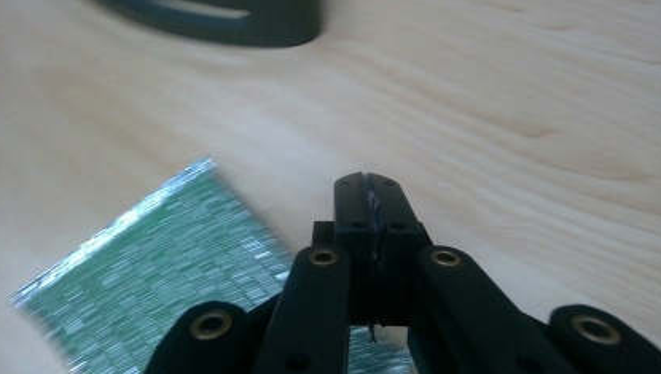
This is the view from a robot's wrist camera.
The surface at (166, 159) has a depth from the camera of 180 millimetres.
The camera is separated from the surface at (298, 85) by 207 millimetres.
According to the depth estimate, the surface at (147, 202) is 168 millimetres from the camera.
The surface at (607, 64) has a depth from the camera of 224 millimetres.
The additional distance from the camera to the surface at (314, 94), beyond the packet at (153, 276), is 52 millimetres.
